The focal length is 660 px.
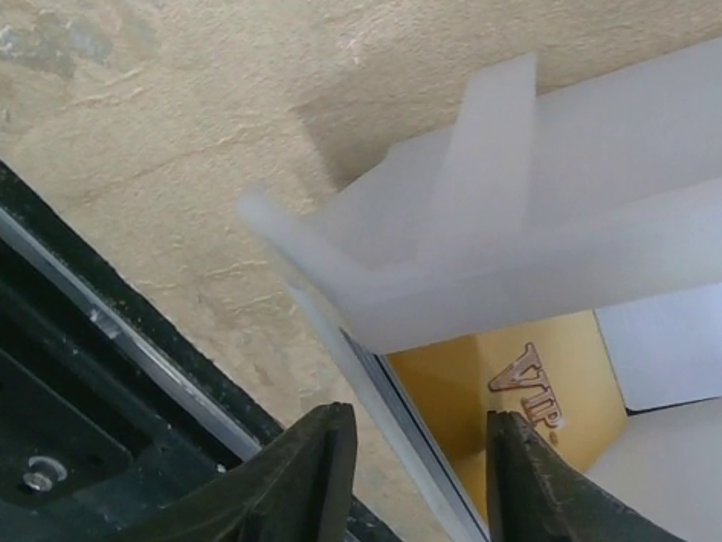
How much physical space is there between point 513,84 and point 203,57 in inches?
2.77

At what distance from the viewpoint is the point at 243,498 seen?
0.298 ft

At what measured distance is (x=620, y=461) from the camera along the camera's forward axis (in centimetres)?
16.6

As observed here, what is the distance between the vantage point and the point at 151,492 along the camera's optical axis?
252 millimetres

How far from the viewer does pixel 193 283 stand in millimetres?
196

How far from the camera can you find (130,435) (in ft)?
0.775

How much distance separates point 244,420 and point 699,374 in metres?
0.152

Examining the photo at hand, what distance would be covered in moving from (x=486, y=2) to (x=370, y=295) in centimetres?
7.2

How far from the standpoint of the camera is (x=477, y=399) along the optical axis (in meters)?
0.135

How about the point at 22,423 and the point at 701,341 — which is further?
the point at 22,423

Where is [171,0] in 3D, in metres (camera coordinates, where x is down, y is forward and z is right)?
(-0.057, 0.150, -0.040)

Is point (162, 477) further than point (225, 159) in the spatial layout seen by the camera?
Yes

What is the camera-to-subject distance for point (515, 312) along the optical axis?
92 mm

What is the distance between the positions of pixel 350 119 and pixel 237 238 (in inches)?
1.93

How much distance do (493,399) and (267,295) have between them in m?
0.080

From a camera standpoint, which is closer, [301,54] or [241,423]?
[301,54]

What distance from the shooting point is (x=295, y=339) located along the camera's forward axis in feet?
0.658

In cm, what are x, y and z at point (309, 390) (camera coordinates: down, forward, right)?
(3.8, 21.2, -1.6)

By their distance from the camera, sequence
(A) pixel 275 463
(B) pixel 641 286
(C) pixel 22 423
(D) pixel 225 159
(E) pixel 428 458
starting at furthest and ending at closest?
(C) pixel 22 423 → (D) pixel 225 159 → (E) pixel 428 458 → (A) pixel 275 463 → (B) pixel 641 286

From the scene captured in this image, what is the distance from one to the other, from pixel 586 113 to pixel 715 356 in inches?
3.24

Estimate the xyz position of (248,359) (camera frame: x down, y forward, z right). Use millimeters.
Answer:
(28, 210, -34)

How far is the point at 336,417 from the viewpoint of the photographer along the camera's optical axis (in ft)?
0.434

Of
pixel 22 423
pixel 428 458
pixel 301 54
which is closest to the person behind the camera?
pixel 428 458
